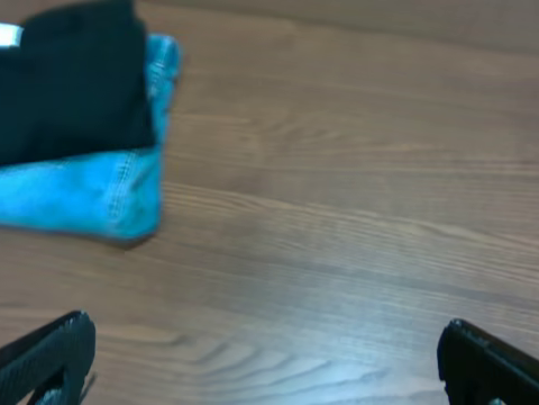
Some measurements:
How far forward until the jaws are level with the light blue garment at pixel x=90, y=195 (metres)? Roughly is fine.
Looks like 0.26 meters.
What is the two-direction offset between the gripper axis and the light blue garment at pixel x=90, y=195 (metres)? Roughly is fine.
The gripper should go 0.18 meters left and 0.08 meters down.
